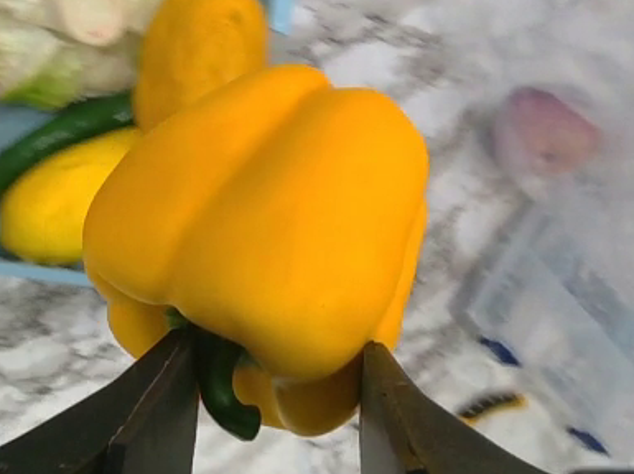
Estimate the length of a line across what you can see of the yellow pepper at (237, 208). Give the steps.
Real size ≈ 7.8 cm
Edge pixels: (145, 136), (398, 335)
Size in the image = sqrt((398 - 145)^2 + (335 - 136)^2) = 322 px
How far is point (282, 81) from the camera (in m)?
0.159
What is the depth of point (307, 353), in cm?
13.0
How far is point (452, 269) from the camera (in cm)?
48.7
